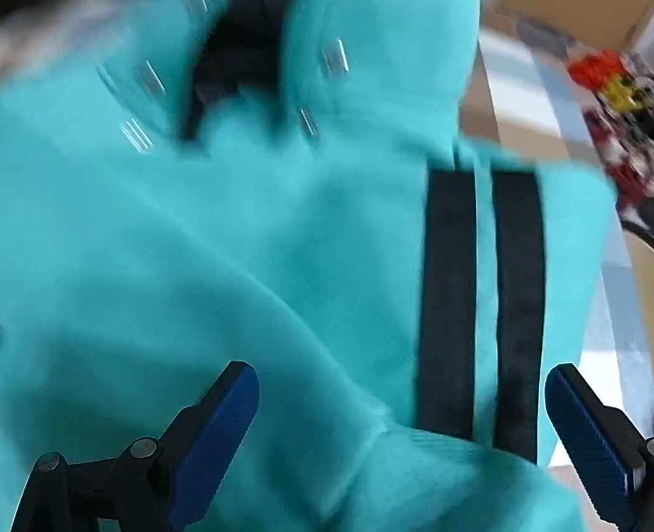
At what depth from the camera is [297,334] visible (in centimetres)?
13.5

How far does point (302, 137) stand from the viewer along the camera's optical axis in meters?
0.183

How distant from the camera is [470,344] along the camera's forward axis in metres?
0.133

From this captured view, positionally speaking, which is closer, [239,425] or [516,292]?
[239,425]

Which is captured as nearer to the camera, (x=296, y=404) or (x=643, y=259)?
(x=296, y=404)

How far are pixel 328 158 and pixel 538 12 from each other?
180.3 centimetres

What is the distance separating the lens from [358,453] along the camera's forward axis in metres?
0.112

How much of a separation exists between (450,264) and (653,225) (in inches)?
38.44

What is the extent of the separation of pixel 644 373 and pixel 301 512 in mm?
181

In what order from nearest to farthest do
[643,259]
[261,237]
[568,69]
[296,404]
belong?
[296,404] < [261,237] < [643,259] < [568,69]

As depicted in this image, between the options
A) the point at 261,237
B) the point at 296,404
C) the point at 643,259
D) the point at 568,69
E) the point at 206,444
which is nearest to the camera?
the point at 206,444

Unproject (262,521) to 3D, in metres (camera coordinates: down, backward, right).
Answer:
(0.085, -0.109, -0.026)

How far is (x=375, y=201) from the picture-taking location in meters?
0.165

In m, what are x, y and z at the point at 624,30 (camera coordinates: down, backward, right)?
(-1.160, -1.176, 1.361)

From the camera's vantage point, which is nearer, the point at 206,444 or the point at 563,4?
the point at 206,444

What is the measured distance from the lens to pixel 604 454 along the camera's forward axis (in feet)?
0.209

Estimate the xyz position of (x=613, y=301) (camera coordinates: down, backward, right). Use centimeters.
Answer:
(2.1, -16.7, 15.4)

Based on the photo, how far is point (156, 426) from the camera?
0.122m

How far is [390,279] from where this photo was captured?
150 mm

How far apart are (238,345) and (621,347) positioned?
0.605 feet

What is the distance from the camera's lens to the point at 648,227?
73.5 cm

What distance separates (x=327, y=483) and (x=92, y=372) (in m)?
0.098
